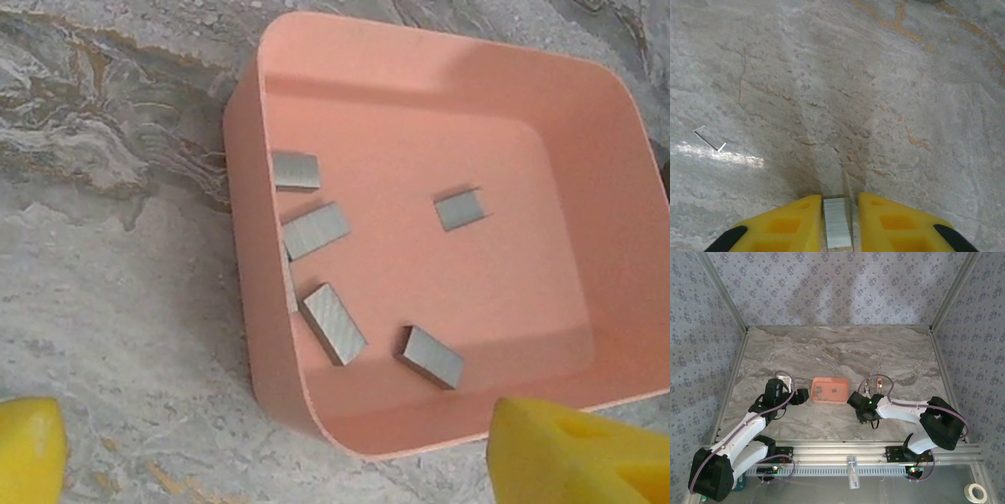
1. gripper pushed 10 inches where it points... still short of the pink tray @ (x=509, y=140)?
No
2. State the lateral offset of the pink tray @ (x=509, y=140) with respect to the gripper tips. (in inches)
Right by 4.2 inches
